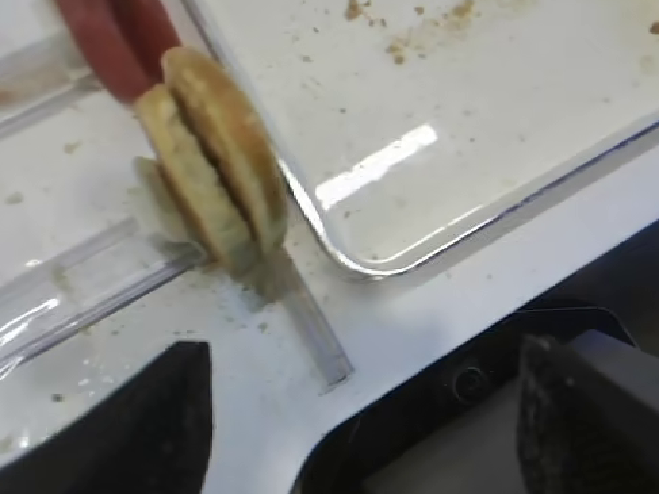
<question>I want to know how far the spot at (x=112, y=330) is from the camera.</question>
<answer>Approx. 31.2cm.</answer>
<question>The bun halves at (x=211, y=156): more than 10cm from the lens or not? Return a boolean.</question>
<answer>True</answer>
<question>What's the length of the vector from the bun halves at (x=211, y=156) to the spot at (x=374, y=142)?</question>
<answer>Approx. 10.8cm.</answer>
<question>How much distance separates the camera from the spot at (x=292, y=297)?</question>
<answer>Approx. 31.8cm.</answer>
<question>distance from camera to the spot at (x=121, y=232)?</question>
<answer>Approx. 32.0cm.</answer>
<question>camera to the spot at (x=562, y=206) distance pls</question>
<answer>Approx. 33.4cm.</answer>
